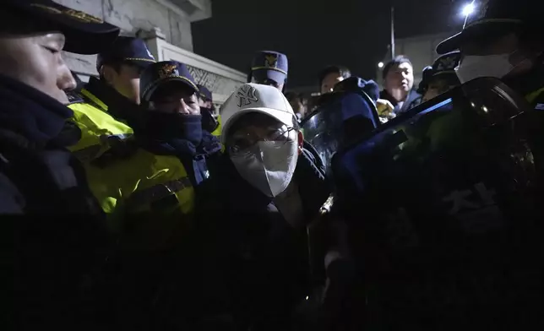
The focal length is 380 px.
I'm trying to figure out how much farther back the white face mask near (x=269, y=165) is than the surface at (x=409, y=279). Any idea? 0.220 m
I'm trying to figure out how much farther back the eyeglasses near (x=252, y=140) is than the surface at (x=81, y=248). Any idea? 0.248 m
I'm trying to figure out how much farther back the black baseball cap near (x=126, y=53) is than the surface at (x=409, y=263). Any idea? 0.652 m
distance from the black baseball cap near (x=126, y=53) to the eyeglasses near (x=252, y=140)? 0.683 m
